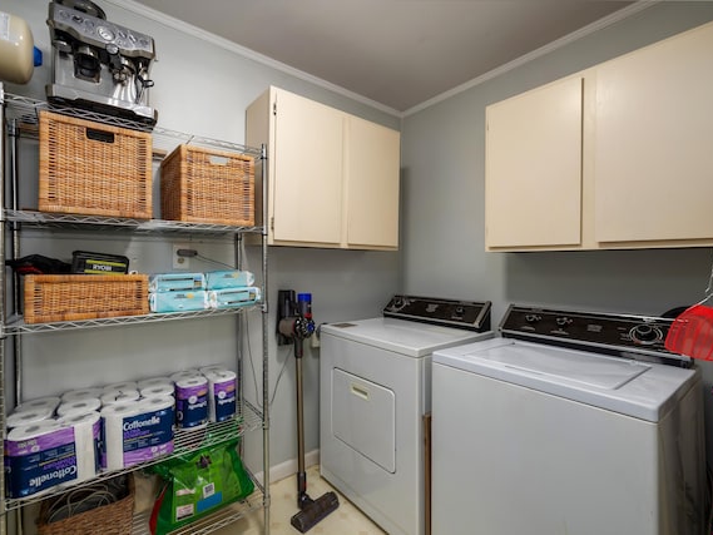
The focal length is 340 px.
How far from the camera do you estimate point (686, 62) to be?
1301 millimetres

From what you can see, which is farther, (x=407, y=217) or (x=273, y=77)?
(x=407, y=217)

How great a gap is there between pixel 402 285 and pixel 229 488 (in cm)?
185

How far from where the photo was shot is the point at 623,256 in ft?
5.69

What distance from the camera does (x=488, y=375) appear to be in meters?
1.34

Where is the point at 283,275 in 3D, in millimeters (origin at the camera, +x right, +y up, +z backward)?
(-474, -48, -2167)

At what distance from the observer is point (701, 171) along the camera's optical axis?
1278mm

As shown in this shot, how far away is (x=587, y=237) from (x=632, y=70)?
683 mm

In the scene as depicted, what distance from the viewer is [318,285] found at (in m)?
2.34

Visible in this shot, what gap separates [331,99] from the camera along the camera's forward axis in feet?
8.06

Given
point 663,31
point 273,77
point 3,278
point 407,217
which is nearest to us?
point 3,278

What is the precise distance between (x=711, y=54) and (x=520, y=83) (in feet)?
3.27

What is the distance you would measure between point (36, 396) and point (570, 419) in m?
2.08

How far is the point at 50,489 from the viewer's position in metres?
1.13

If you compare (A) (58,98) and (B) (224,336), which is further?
(B) (224,336)

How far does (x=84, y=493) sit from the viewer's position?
1.44 meters

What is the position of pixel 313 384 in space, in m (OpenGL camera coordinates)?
(-0.30, -0.81, -2.33)

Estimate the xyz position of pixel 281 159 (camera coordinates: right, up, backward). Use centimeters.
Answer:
(-40, 57, -177)

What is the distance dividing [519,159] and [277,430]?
7.00ft

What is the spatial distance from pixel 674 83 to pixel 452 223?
4.30 ft

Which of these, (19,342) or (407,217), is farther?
(407,217)

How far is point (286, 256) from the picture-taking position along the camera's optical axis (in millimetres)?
2178

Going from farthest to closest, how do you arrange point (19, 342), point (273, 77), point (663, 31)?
point (273, 77), point (663, 31), point (19, 342)
